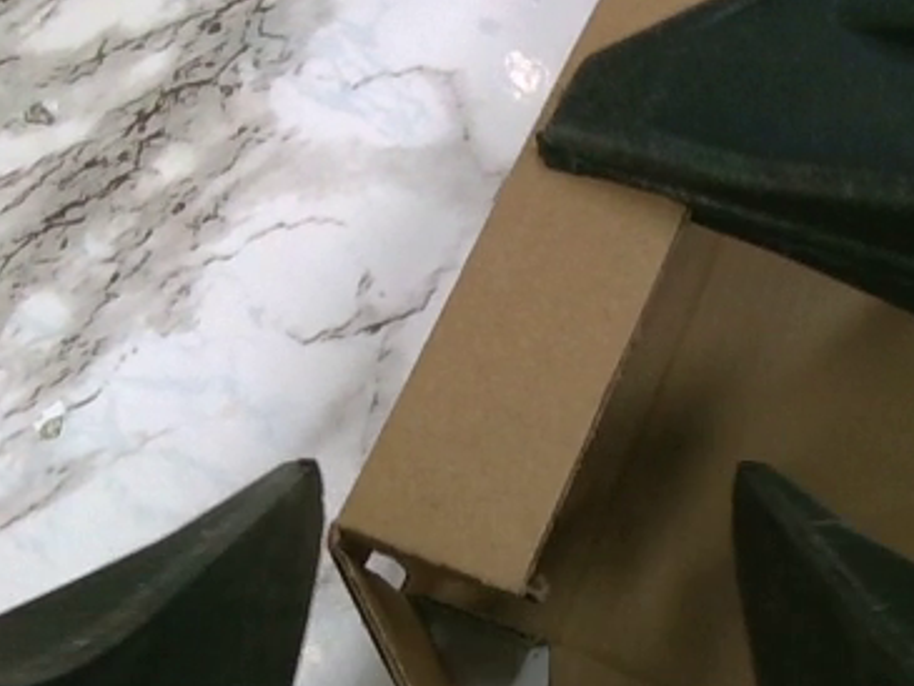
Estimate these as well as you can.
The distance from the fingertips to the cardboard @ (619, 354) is 4.4 cm.
